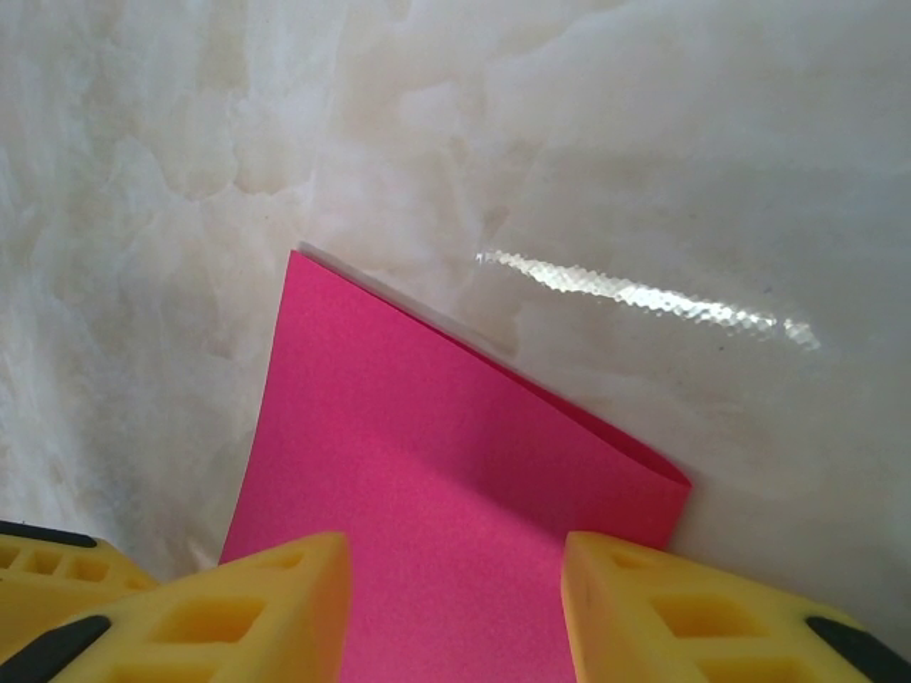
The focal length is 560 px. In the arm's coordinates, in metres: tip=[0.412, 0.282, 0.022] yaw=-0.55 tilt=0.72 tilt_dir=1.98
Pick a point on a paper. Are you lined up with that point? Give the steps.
Paper: at (400, 441)
Where the gripper would land if lowered straight down: (493, 537)
Error right in the picture ≈ -0.021 m
Error up in the picture ≈ 0.015 m
Picture right, in the arm's axes = (cos(yaw), sin(yaw)) = (cos(-0.55), sin(-0.55)) = (0.853, -0.523)
Picture up, in the arm's axes = (-sin(yaw), cos(yaw)) = (0.523, 0.853)
Move = error right × picture right + error up × picture up = -0.021 × (0.853, -0.523) + 0.015 × (0.523, 0.853) = (-0.010, 0.024) m
Goal = tip + move = (0.412, 0.282) + (-0.010, 0.024) = (0.402, 0.306) m
Distance to move = √((-0.010)² + 0.024²) = 0.026 m
Lined up (within 0.02 m)? 0.026 ≥ 0.02, so no
